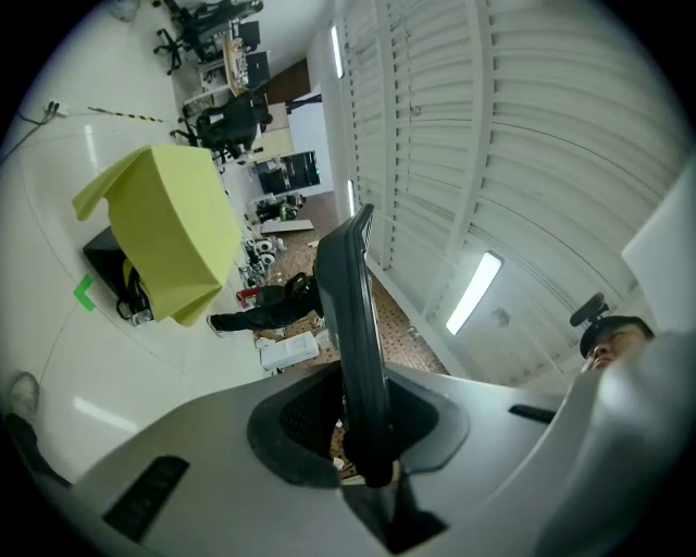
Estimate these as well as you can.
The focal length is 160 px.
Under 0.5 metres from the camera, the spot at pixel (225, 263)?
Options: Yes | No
No
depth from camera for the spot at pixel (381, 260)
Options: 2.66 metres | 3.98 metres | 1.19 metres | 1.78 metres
3.98 metres
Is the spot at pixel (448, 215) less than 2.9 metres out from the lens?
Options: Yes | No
Yes
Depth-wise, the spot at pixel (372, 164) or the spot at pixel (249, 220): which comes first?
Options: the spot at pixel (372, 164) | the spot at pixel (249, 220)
the spot at pixel (372, 164)
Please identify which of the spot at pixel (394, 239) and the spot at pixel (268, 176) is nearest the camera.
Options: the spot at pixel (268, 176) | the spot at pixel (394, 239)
the spot at pixel (394, 239)
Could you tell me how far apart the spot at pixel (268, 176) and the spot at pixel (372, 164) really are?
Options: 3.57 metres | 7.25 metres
7.25 metres
